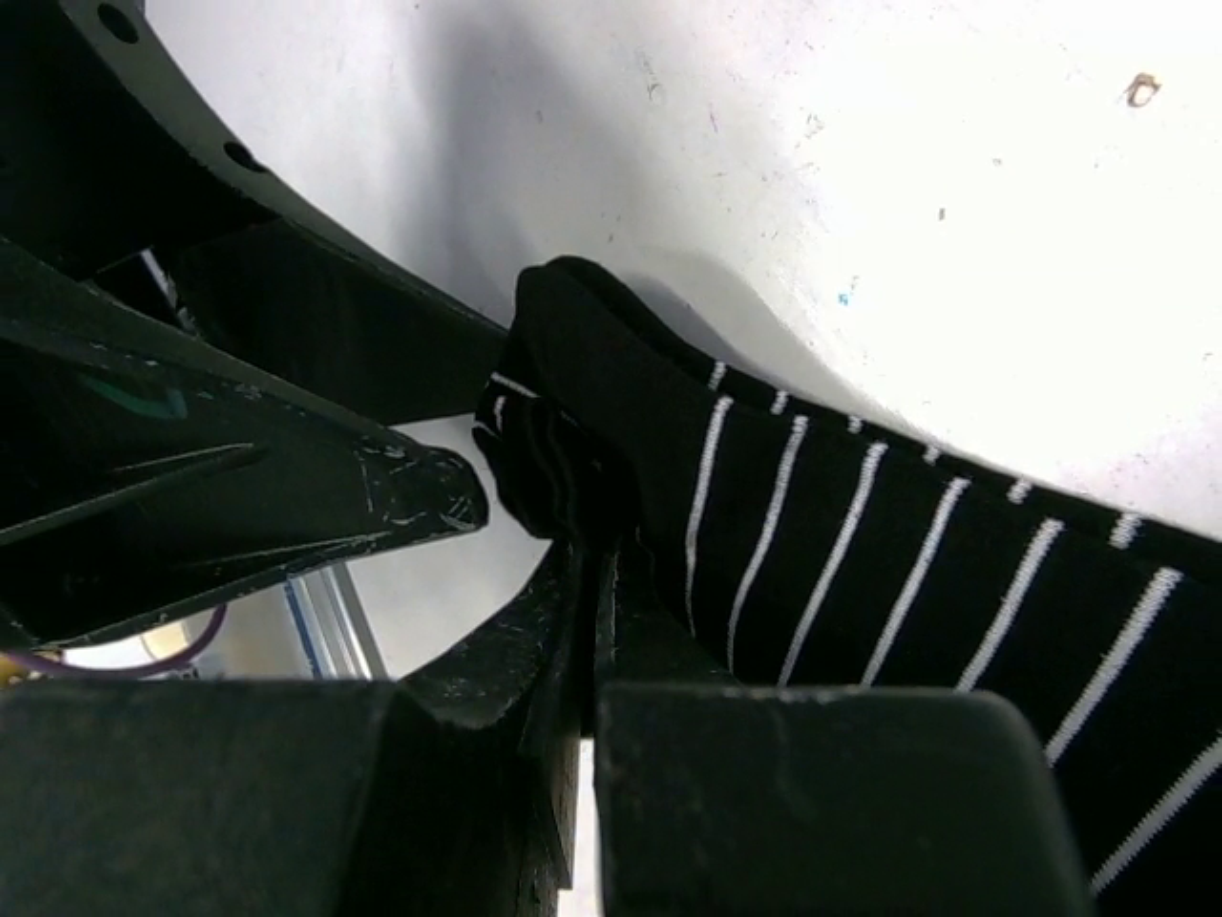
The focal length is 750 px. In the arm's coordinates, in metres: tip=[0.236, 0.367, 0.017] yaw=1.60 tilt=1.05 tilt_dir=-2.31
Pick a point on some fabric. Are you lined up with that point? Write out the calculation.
Fabric: at (829, 549)
Going straight down, the gripper lands at: (624, 541)
Gap right in the picture ≈ 0.053 m
Gap up in the picture ≈ 0.014 m
Picture right, in the arm's axes = (cos(yaw), sin(yaw)) = (cos(1.60), sin(1.60)) = (-0.029, 1.000)
Picture up, in the arm's axes = (-sin(yaw), cos(yaw)) = (-1.000, -0.029)
Move = gap right * picture right + gap up * picture up = 0.053 * (-0.029, 1.000) + 0.014 * (-1.000, -0.029) = (-0.016, 0.053) m
Target = tip + move = (0.236, 0.367) + (-0.016, 0.053) = (0.220, 0.420) m
Distance to move = sqrt((-0.016)^2 + 0.053^2) = 0.055 m
Lined up (within 0.02 m)? 0.055 >= 0.02, so no
